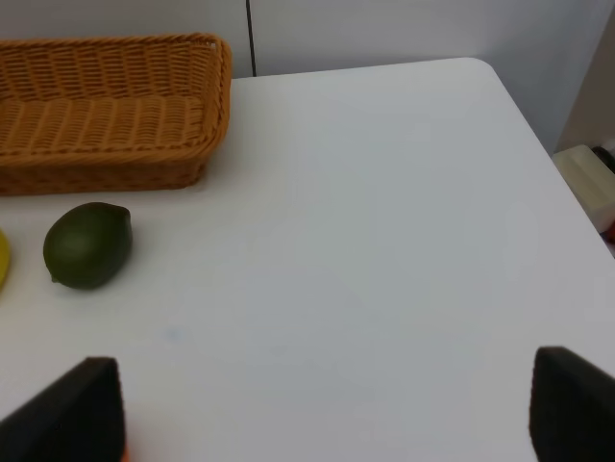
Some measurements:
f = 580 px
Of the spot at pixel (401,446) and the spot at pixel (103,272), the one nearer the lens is the spot at pixel (401,446).
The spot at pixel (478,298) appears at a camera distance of 17.8 inches.
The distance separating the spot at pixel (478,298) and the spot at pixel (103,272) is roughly 11.5 inches.
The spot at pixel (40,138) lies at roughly 23.7 inches from the camera.
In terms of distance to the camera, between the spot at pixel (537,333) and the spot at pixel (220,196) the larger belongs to the spot at pixel (220,196).
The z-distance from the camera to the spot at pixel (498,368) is 16.2 inches.
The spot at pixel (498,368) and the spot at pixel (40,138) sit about 19.3 inches from each other.
